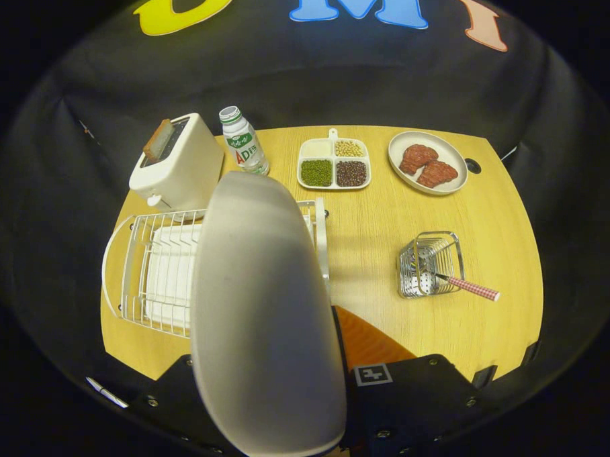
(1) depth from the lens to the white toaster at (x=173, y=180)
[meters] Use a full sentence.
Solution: The white toaster at (x=173, y=180) appears at a camera distance of 0.303 meters.
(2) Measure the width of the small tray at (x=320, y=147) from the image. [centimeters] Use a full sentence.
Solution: For the small tray at (x=320, y=147), the width is 15.8 centimeters.
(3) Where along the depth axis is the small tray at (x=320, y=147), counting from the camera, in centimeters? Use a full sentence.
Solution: Relative to the camera, the small tray at (x=320, y=147) sits at a depth of 48.5 centimeters.
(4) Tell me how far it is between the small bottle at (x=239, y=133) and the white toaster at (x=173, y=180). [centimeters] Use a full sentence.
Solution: In the real scene, the small bottle at (x=239, y=133) and the white toaster at (x=173, y=180) are separated by 14.4 centimeters, point to point.
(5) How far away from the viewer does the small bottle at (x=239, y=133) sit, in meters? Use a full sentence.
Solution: Measured from the camera, the small bottle at (x=239, y=133) is 0.333 meters away.
